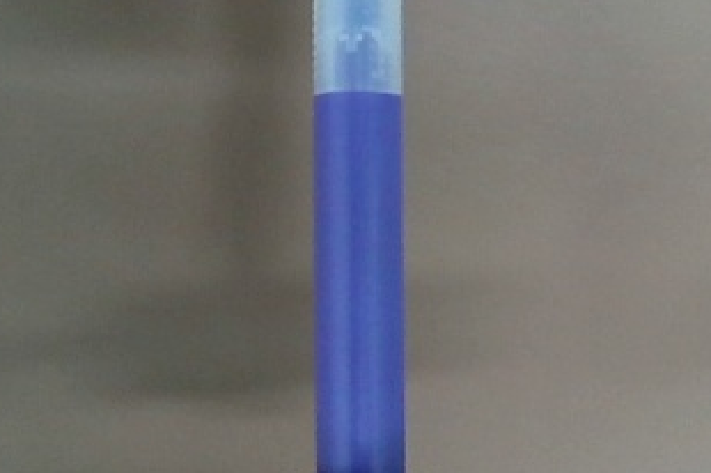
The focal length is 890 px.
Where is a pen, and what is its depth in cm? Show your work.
Location: (356, 304)
Edge pixels: (315, 275), (402, 275)
Size in pixels = 402 - 315 = 87 px
Actual size ≈ 1.4 cm
Distance from the camera = focal length * actual size / size in pixels = 890 * 1.4 / 87 = 14.3 cm
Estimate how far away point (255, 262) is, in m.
0.227
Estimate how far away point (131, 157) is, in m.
0.209
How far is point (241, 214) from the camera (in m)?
0.221
